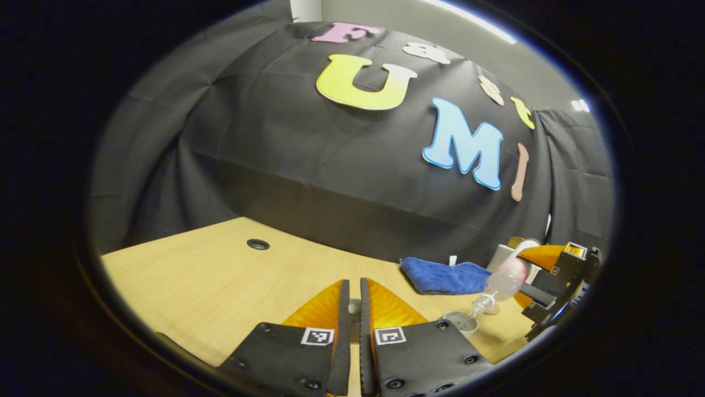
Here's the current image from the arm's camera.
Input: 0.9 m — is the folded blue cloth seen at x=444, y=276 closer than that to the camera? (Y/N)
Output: Y
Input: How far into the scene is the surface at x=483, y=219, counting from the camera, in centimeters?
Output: 52.9
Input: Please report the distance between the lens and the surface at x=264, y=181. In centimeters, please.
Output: 49.7
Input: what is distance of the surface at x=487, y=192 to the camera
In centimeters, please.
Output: 52.2
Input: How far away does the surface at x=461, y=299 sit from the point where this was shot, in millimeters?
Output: 333
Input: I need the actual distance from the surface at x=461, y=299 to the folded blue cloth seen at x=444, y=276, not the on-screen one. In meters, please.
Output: 0.100
